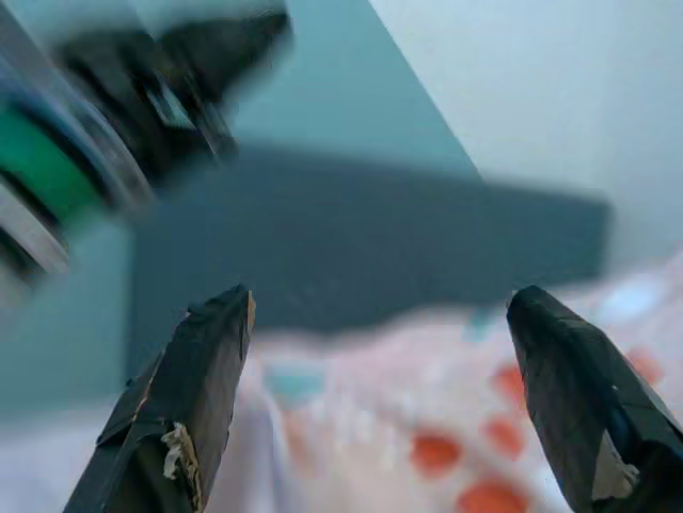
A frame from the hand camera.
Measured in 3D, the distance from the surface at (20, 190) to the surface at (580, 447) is 7.0 in.
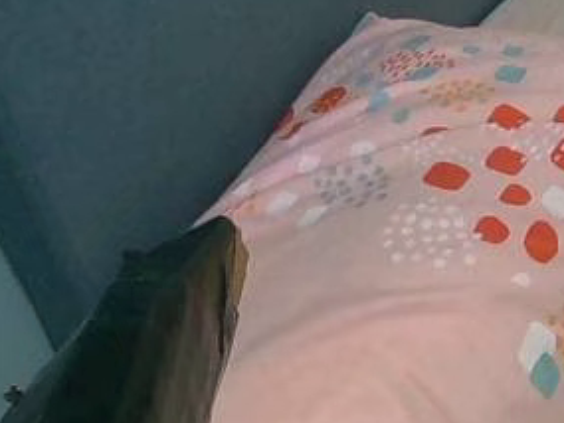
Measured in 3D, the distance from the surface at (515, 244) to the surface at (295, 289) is 5.3 in.
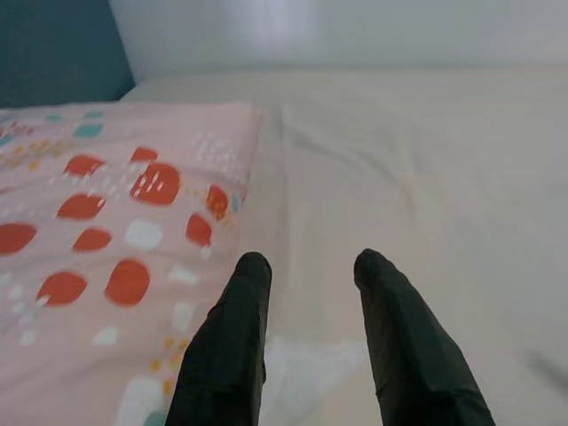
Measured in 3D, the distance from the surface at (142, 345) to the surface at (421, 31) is 34.2 in.
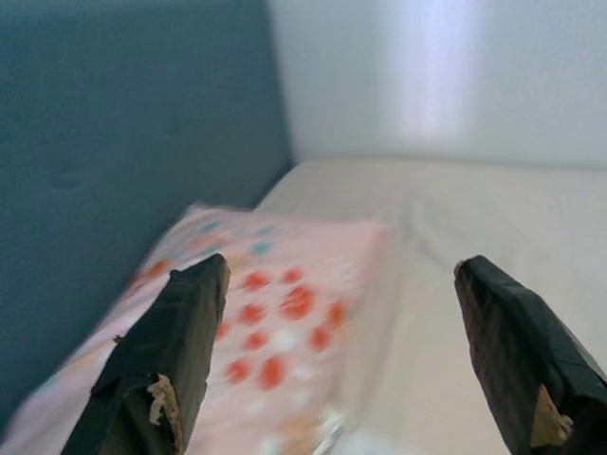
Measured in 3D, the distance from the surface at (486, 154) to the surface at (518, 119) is 3.8 in.
